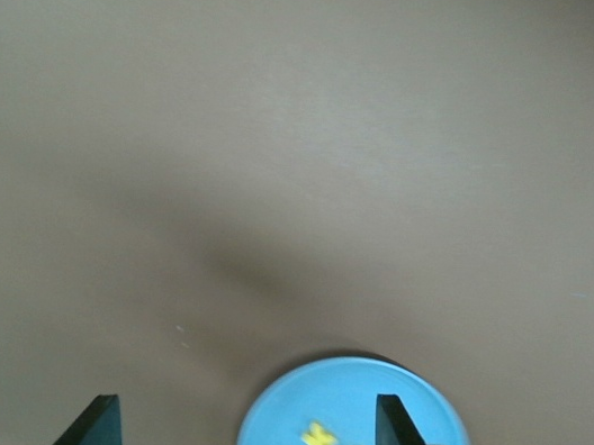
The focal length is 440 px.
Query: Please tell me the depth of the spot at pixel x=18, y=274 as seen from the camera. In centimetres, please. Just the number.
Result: 37.8
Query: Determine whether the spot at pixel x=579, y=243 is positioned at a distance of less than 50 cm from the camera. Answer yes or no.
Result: yes
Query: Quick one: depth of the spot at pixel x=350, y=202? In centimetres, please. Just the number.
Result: 37.1
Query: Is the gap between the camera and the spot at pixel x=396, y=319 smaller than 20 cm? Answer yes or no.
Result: no
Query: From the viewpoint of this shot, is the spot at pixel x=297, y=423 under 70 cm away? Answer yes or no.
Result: yes
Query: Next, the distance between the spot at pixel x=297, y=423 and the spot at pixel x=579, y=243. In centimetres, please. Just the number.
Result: 28.9
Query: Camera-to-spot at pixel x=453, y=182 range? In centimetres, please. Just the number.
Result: 37.0
